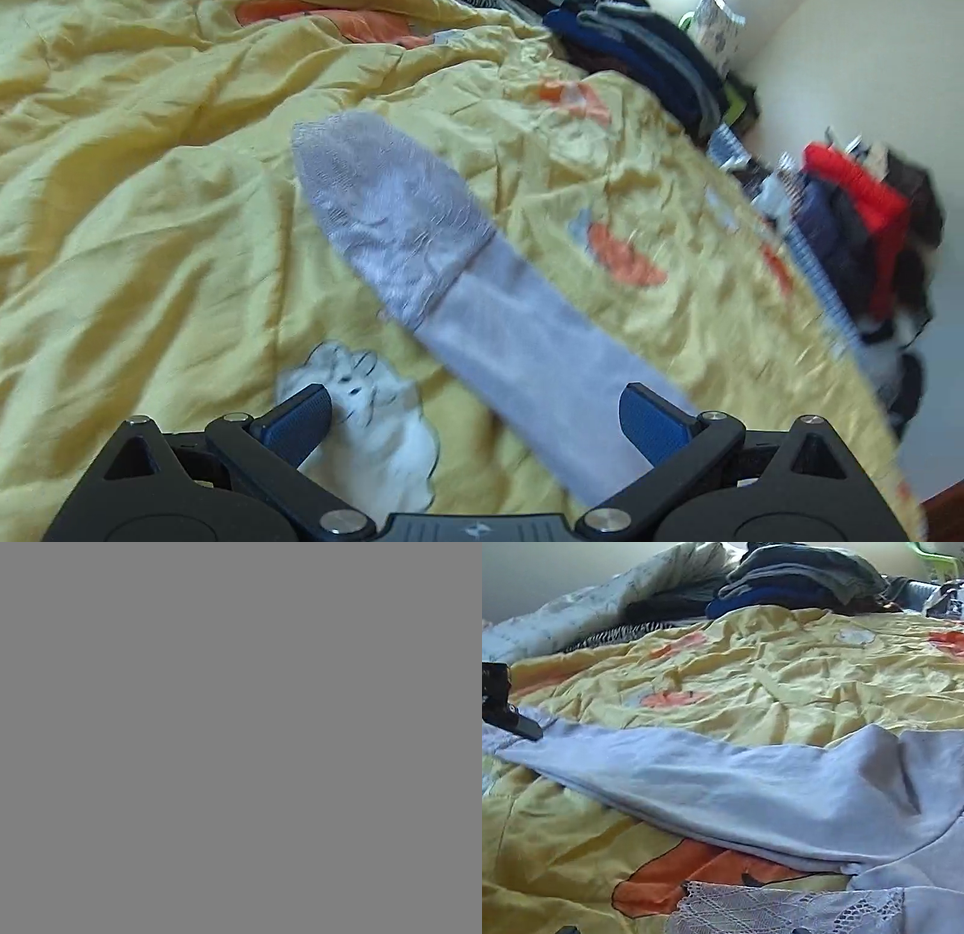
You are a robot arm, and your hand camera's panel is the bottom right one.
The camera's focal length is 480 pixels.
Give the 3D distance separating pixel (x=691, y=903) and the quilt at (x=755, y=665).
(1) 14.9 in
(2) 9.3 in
(1) 14.9 in
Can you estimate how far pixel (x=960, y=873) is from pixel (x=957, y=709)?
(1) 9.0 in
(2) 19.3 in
(1) 9.0 in
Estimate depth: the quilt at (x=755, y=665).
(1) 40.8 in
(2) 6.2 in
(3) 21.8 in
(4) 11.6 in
(3) 21.8 in
